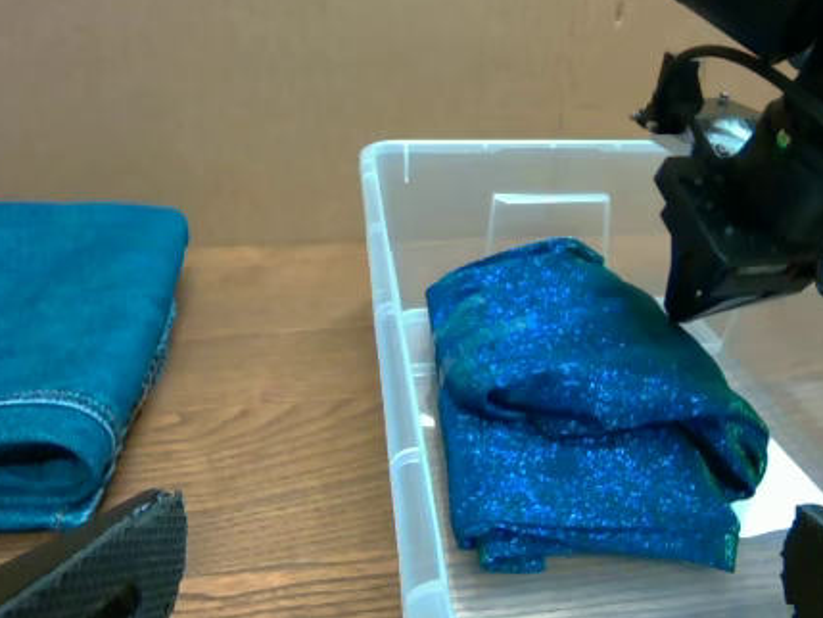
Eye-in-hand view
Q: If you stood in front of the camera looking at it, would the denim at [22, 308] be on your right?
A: yes
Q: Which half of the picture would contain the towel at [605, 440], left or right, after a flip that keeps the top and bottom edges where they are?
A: left
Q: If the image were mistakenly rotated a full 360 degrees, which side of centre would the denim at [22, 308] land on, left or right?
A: left
